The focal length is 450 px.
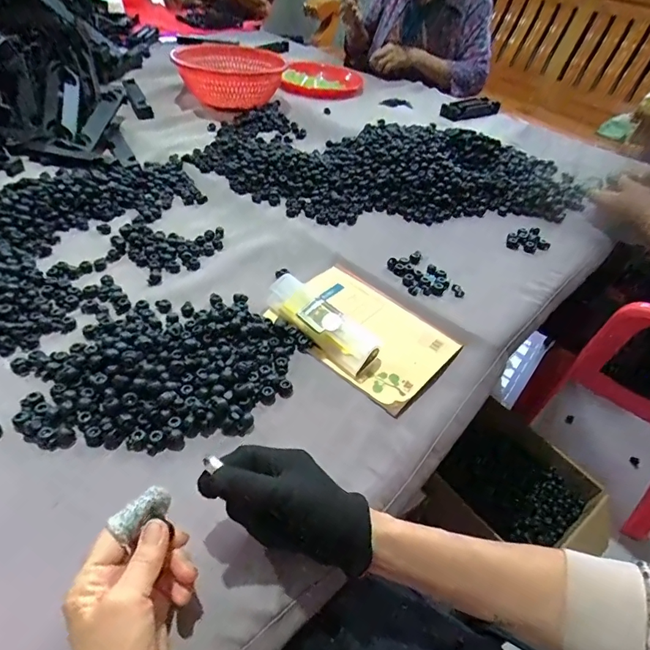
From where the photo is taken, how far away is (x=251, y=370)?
0.480 m

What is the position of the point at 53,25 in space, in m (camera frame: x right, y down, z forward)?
(-0.567, -0.626, 0.932)

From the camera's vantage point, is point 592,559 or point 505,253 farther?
point 505,253

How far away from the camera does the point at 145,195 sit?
75.0cm

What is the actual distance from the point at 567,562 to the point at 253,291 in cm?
44.1

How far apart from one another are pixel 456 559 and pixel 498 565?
0.098 ft

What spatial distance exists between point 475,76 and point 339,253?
1150 mm

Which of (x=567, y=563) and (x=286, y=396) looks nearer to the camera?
(x=567, y=563)

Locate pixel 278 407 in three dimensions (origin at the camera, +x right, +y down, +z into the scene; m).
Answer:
(-0.048, 0.085, 0.462)

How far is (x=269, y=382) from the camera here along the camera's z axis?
0.476 m

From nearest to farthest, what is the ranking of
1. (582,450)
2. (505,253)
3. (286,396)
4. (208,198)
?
(286,396)
(505,253)
(208,198)
(582,450)

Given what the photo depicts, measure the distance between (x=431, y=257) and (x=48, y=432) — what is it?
1.687 ft

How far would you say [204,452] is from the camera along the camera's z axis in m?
0.421

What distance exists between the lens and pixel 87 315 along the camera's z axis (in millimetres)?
531

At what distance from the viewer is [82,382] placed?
445 mm

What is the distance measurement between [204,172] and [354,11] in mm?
1047

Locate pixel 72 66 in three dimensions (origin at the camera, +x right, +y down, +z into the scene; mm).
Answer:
(-528, -541, 934)

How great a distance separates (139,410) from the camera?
0.425m

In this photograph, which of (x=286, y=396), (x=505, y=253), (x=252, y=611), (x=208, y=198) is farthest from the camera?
(x=208, y=198)

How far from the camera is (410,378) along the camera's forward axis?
50.1cm

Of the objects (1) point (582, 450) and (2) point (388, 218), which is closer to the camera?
(2) point (388, 218)

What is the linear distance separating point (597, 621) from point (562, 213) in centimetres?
72.3

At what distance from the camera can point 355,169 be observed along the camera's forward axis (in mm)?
829
